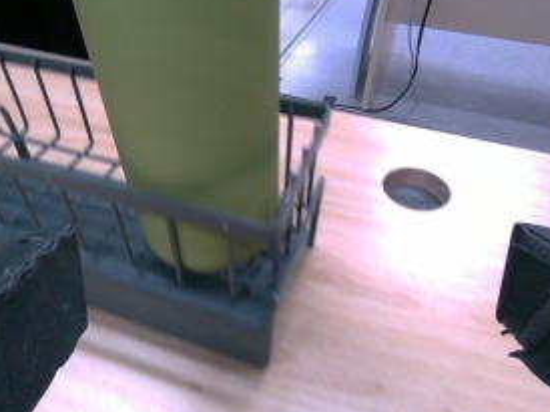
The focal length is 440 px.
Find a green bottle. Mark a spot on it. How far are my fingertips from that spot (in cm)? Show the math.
Where the fingertips would meet: pixel (288, 244), depth ≈ 11.2 cm
Green bottle: pixel (179, 25), depth ≈ 13.6 cm
Forward = object depth - fingertip depth = 13.6 - 11.2 = 2.4 cm
Right of the fingertips ≈ -3.2 cm
Down from the fingertips ≈ -6.7 cm
Total distance = sqrt(forward^2 + right^2 + down^2) = sqrt(2.4^2 + (-3.2)^2 + (-6.7)^2) = 7.8 cm
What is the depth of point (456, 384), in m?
0.217
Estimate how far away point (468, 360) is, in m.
0.226
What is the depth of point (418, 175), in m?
0.333
